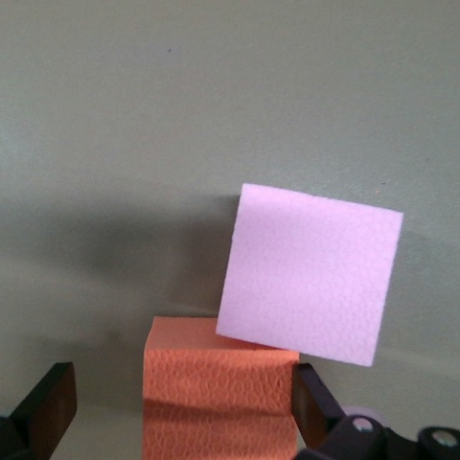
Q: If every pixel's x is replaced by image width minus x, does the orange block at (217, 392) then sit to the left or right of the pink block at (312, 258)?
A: right
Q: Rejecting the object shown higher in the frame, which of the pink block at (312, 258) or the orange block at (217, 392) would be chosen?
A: the orange block
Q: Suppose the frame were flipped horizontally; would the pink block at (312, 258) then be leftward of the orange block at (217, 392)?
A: yes
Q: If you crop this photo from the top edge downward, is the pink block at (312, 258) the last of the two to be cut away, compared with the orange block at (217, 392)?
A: no
